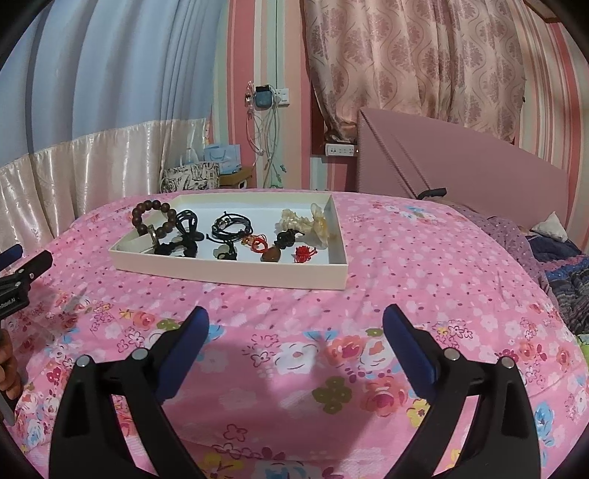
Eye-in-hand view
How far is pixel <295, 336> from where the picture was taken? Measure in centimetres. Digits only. 18.6
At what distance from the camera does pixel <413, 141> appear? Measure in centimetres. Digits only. 92.8
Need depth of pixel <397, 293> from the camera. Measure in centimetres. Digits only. 22.9
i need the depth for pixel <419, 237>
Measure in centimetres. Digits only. 33.4
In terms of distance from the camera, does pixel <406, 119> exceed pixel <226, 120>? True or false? false
